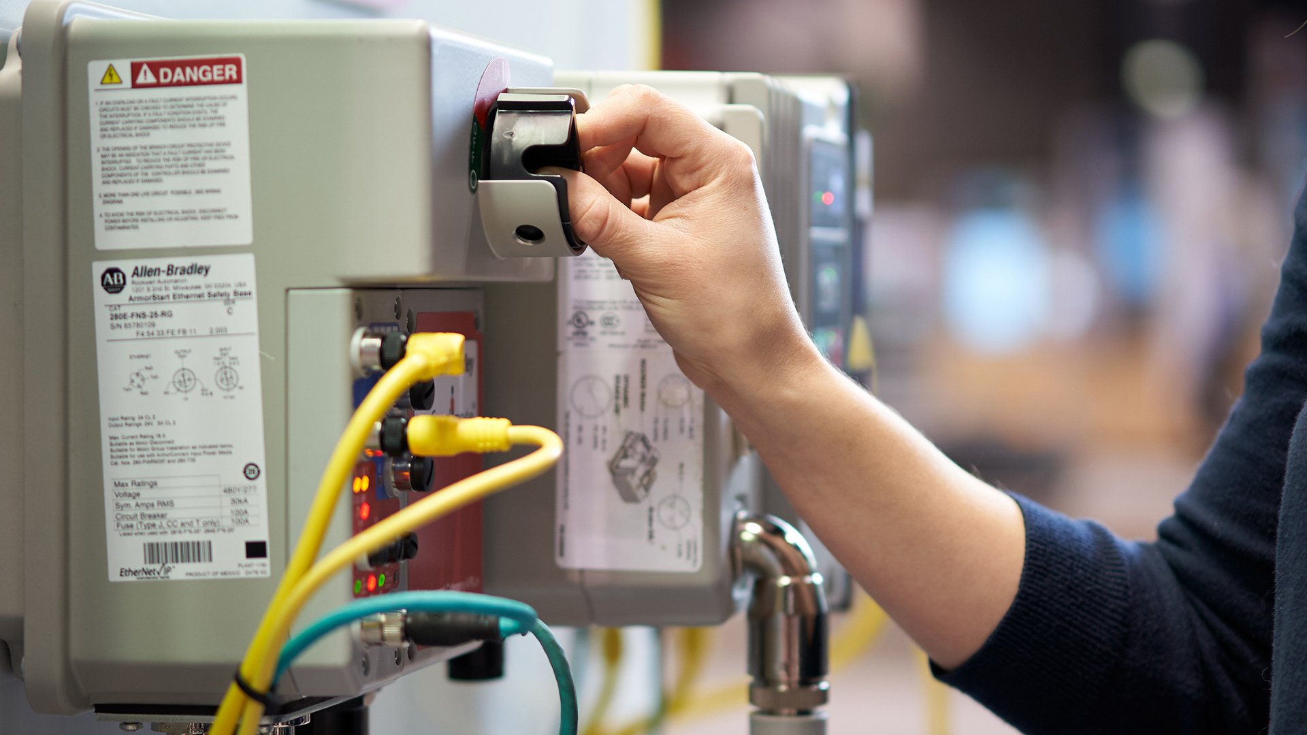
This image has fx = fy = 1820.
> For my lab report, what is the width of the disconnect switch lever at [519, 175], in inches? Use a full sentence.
The estimated width of the disconnect switch lever at [519, 175] is 1.7 inches.
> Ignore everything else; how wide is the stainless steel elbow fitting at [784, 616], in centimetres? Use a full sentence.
Side to side, the width of the stainless steel elbow fitting at [784, 616] is about 4.1 centimetres.
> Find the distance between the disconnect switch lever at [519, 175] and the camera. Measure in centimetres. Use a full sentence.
Measured from the camera, the disconnect switch lever at [519, 175] is 80.4 centimetres away.
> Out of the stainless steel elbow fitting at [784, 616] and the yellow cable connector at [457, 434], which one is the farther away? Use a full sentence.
Between the yellow cable connector at [457, 434] and the stainless steel elbow fitting at [784, 616], the one that lies farther from the camera is the stainless steel elbow fitting.
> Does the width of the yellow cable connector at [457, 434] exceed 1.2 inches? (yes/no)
No.
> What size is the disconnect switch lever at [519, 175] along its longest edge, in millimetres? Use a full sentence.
Judging from the image, the disconnect switch lever at [519, 175] is about 75 millimetres long.
